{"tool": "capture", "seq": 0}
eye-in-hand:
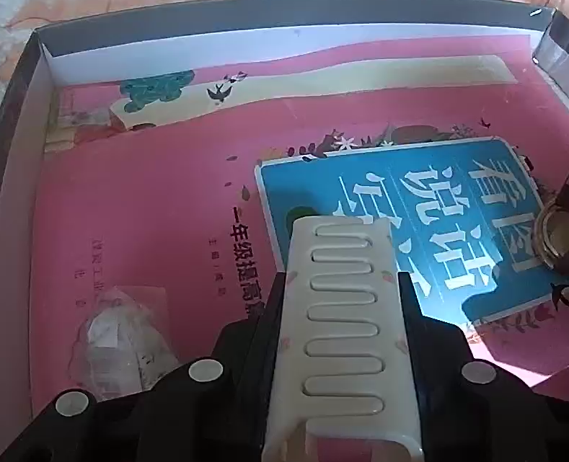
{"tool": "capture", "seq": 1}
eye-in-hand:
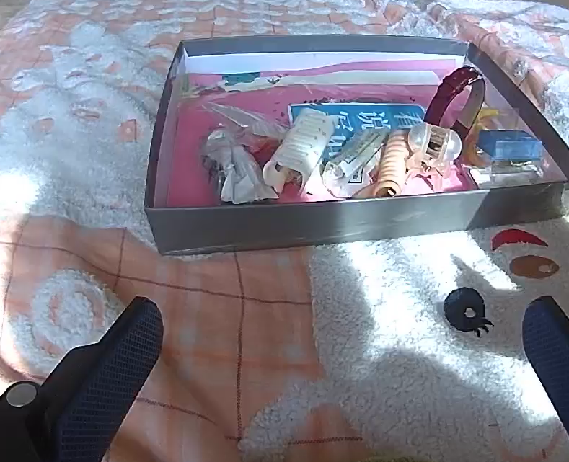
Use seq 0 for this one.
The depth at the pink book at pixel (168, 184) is 16.9 centimetres.
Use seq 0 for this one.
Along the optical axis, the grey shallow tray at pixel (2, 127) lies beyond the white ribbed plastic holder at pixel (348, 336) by 5.4 centimetres.
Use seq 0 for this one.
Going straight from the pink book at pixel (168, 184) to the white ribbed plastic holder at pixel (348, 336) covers 10.8 centimetres.
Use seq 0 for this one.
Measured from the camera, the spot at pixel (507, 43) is 23.0 centimetres away.
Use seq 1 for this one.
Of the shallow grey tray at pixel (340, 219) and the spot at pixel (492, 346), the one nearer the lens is the spot at pixel (492, 346).
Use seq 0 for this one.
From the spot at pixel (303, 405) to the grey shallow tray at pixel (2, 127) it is 14.5 centimetres.
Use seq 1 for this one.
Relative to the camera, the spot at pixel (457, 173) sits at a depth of 31.4 centimetres.
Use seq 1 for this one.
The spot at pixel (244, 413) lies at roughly 20.2 centimetres from the camera.
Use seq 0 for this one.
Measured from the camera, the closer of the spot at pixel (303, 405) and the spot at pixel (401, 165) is the spot at pixel (303, 405).
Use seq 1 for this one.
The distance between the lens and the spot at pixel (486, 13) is 55.7 centimetres.
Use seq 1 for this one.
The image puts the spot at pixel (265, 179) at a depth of 26.7 centimetres.
